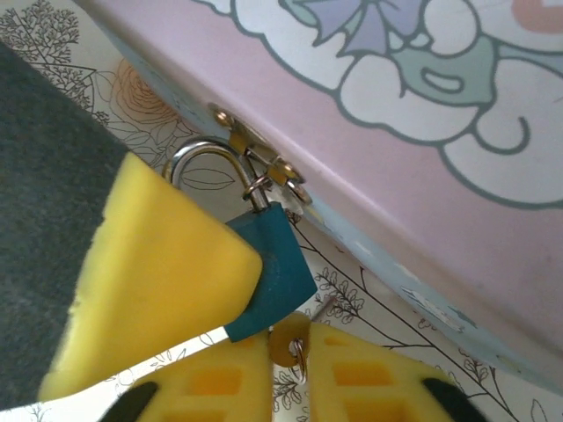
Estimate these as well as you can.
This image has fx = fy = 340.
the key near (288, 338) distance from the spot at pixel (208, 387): 23 mm
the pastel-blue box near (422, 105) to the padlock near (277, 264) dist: 45 mm
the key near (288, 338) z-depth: 87 mm
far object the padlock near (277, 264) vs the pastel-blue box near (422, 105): the padlock
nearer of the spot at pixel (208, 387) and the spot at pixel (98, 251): the spot at pixel (98, 251)
